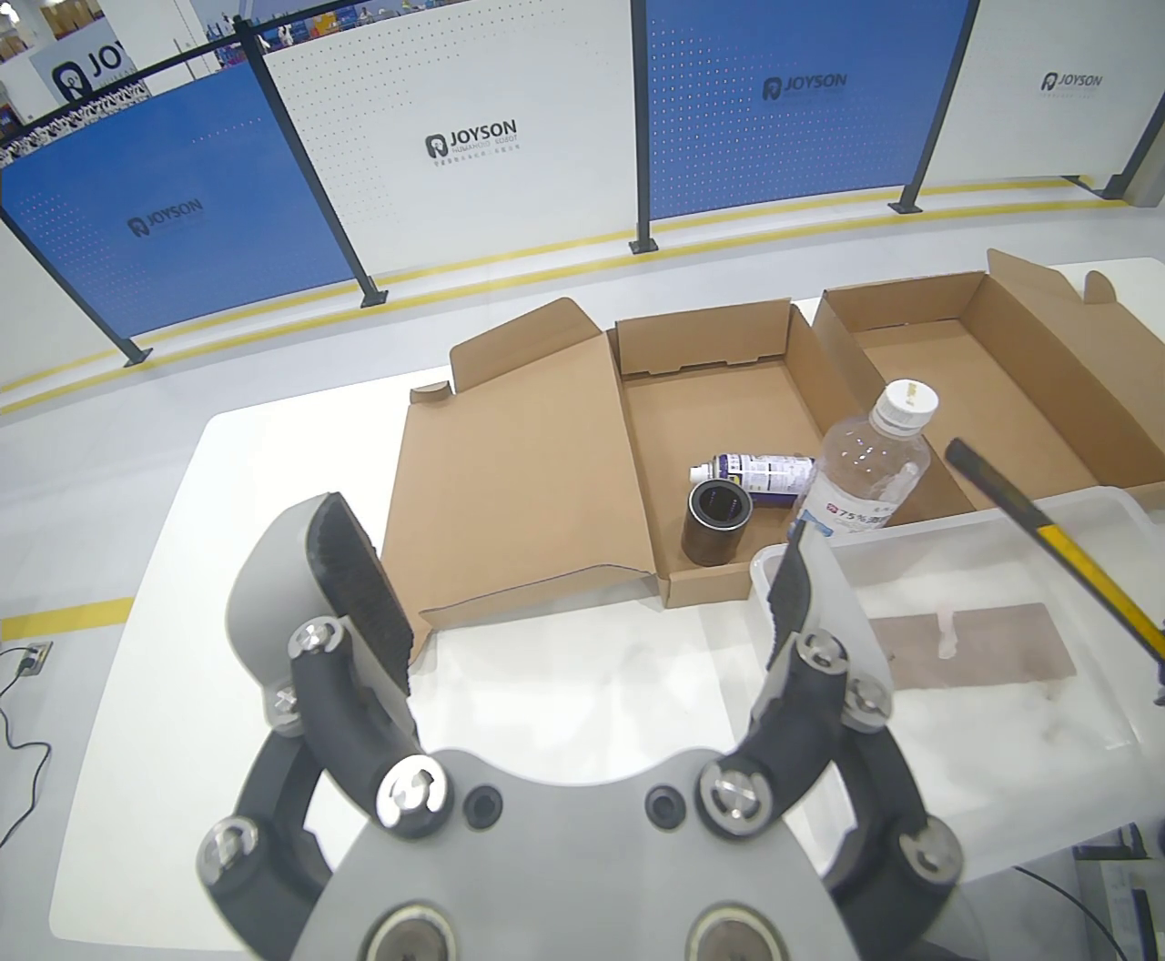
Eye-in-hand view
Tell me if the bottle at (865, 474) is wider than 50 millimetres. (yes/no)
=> Yes.
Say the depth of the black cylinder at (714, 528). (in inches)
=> 13.5 inches.
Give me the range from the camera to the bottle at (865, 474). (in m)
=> 0.281 metres.
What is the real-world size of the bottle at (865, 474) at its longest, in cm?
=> 11.2 centimetres.
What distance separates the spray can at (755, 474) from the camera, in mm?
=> 399 millimetres.
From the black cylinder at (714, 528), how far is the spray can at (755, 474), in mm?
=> 90 millimetres.
